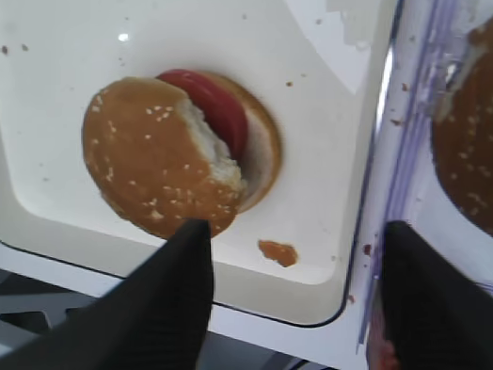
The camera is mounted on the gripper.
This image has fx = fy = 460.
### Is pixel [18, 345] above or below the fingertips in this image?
Pixel [18, 345] appears below the fingertips in the image.

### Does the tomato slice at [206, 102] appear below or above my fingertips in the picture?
The tomato slice at [206, 102] appears above the fingertips in the picture.

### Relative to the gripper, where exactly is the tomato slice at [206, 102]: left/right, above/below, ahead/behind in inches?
I'd say 1.7 inches left, 0.2 inches up and 4.5 inches forward.

